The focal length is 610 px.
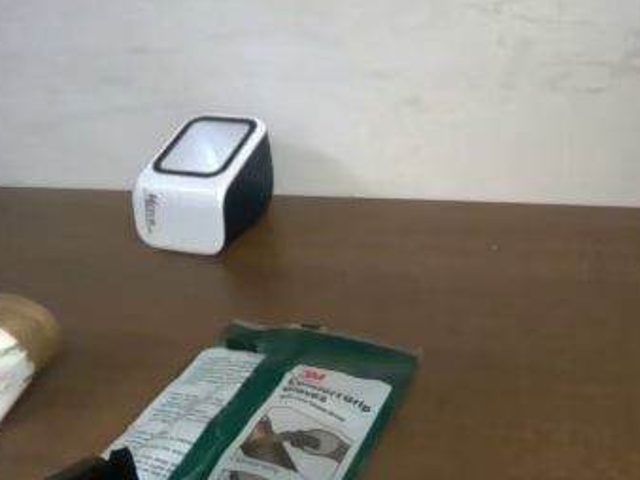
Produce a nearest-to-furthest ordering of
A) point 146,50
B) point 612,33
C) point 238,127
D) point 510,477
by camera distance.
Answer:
1. point 510,477
2. point 612,33
3. point 238,127
4. point 146,50

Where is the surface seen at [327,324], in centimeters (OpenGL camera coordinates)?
(0.7, -6.1, -44.4)

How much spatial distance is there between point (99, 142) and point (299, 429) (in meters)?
0.481

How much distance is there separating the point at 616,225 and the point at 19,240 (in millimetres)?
557

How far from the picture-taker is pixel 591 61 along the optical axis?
529mm

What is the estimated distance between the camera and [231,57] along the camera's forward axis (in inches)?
24.51

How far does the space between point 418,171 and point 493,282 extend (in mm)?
186

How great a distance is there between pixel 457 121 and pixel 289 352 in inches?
12.05

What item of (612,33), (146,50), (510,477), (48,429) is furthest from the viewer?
(146,50)

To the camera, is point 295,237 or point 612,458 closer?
point 612,458

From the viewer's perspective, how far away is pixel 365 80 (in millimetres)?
595

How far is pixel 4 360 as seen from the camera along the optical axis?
14.65 inches

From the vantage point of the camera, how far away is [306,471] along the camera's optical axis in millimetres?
302

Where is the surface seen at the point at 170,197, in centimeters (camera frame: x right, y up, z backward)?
(-12.3, 3.5, -54.6)

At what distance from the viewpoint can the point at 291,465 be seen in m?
0.305

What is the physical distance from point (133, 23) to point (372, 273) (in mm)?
346

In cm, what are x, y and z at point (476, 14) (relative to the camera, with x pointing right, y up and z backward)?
(14.0, 20.1, -54.1)

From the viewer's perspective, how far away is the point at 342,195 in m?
0.656

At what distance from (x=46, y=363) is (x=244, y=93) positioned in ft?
1.093

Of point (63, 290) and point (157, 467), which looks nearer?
point (157, 467)

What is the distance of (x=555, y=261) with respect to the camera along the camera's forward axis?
49.3 cm

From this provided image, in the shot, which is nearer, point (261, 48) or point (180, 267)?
point (180, 267)

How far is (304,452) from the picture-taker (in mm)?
314
